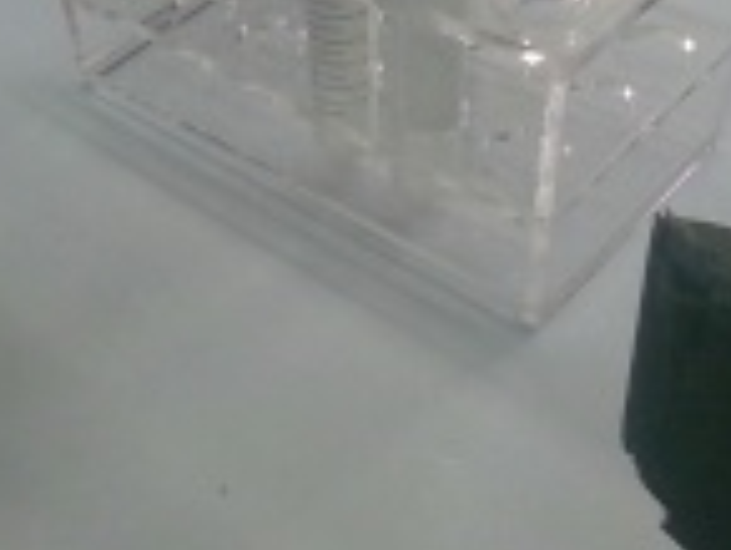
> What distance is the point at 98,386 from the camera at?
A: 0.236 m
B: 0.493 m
A
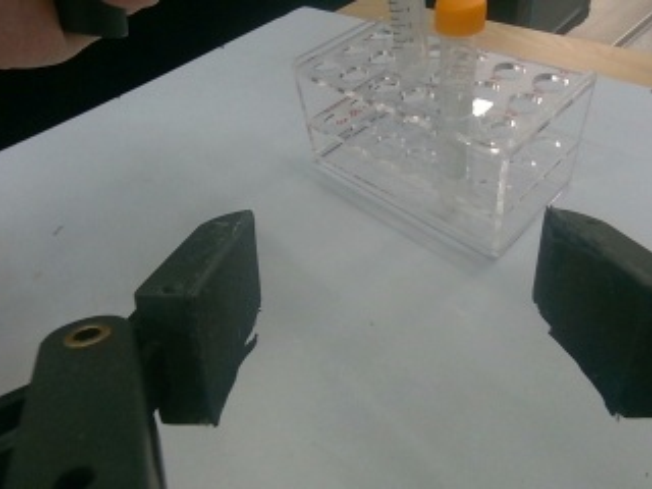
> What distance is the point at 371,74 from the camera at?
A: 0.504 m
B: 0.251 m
B
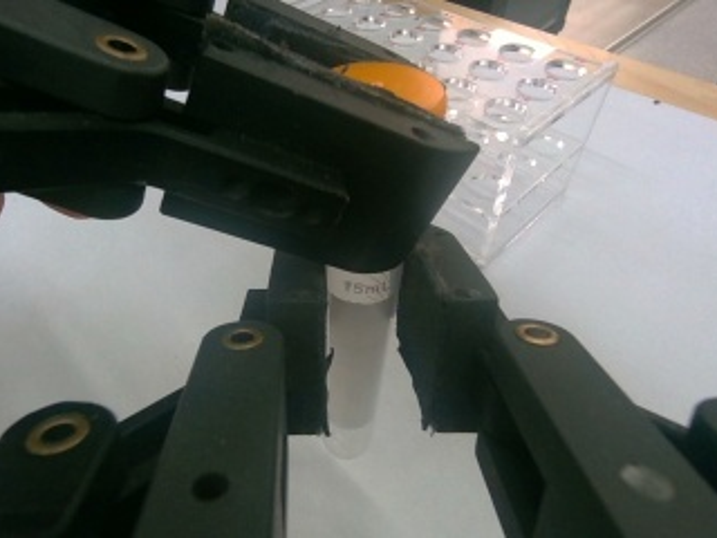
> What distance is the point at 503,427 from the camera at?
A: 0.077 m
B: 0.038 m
A
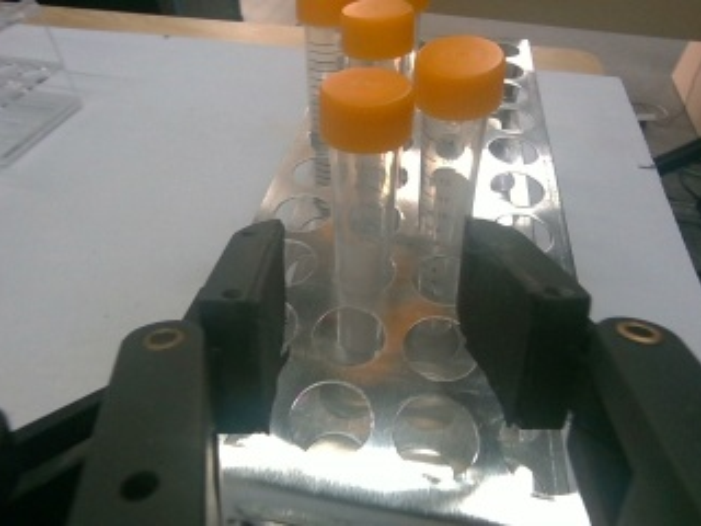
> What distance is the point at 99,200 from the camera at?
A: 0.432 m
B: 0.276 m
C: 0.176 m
B
